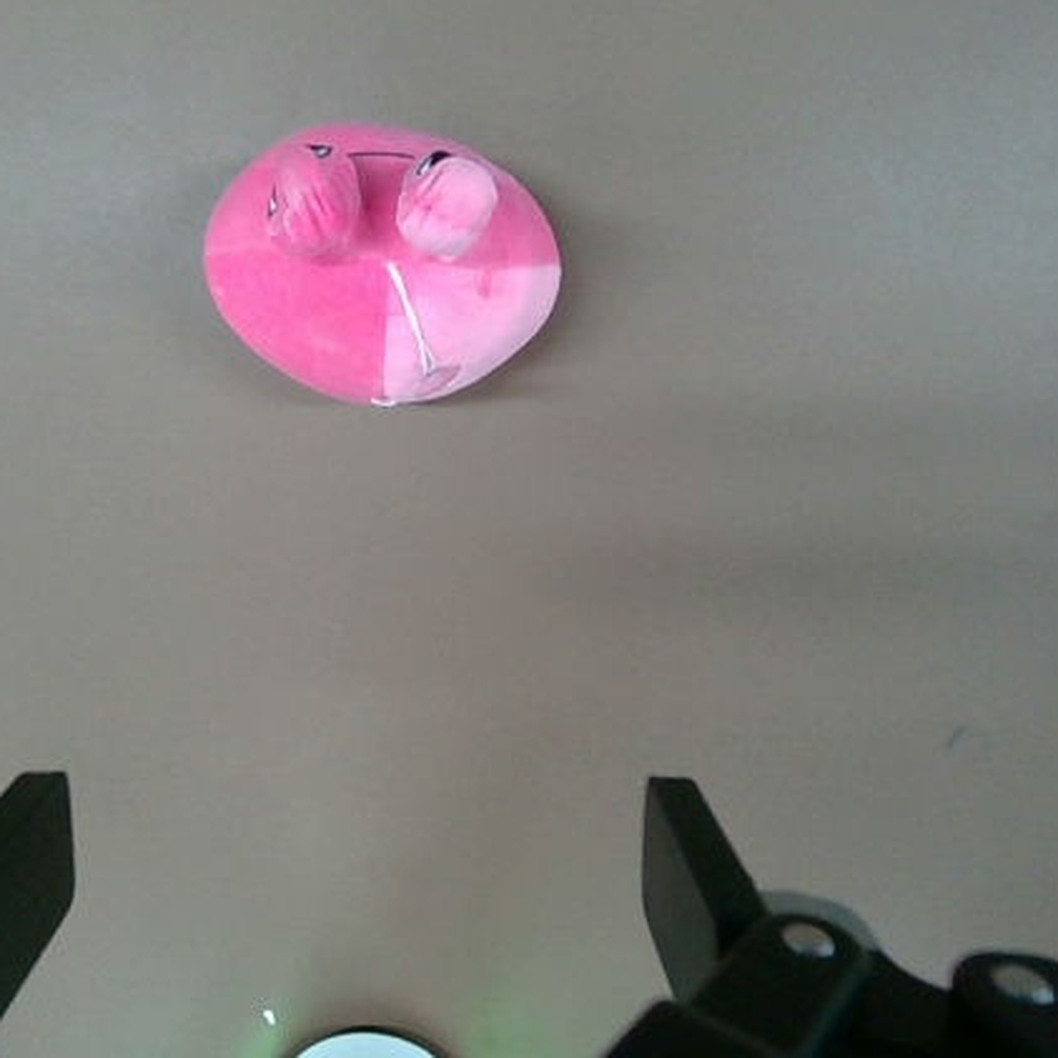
What would you say the width of the pink toy is? Tell me briefly.
About 16.8 centimeters, judging by the image.
